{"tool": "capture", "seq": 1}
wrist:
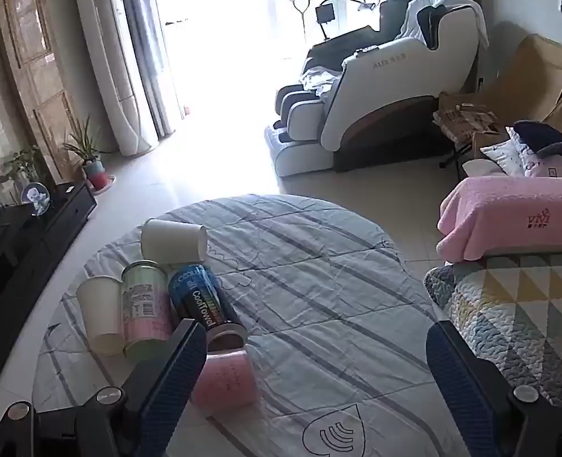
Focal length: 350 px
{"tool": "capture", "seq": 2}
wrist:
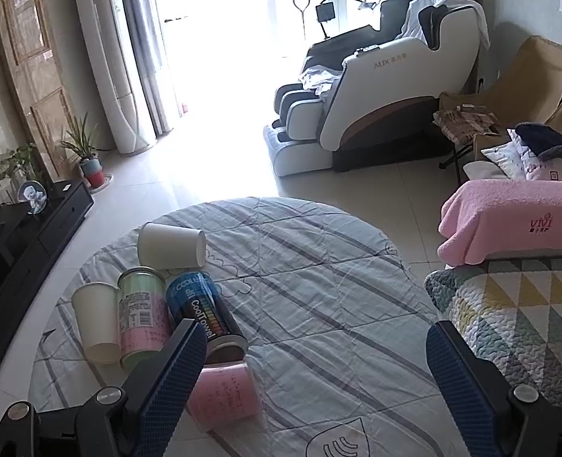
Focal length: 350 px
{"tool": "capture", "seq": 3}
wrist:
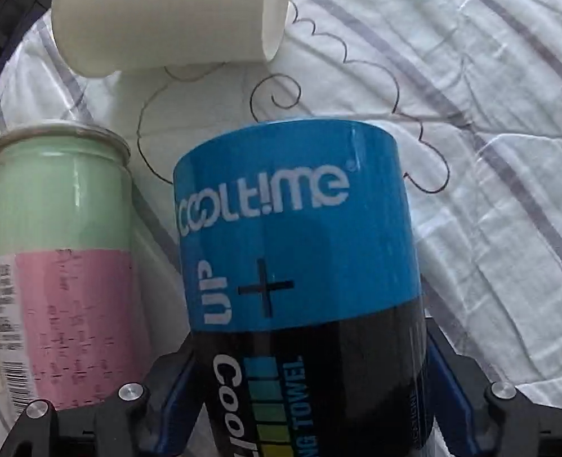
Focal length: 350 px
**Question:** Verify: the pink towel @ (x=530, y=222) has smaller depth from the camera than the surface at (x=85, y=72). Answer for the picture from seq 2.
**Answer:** yes

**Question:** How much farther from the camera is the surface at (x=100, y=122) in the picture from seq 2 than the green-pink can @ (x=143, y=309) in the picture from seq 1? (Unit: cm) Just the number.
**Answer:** 221.7

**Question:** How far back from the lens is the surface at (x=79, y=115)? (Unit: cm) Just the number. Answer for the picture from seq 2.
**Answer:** 229.4

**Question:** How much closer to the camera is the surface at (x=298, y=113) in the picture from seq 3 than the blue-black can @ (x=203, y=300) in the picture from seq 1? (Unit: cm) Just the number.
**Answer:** 24.1

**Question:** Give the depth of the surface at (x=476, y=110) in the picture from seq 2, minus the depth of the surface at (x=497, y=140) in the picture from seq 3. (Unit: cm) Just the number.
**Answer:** 149.8

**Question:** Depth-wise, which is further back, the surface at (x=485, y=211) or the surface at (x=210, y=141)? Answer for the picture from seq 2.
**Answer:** surface at (x=210, y=141)

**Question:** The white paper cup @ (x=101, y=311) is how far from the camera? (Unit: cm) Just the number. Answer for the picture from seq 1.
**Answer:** 39.0

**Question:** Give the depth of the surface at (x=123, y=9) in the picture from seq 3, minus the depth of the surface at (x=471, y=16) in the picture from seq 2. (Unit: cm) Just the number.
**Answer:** -136.4

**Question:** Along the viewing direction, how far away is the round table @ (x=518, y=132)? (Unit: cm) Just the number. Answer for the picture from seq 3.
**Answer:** 11.9

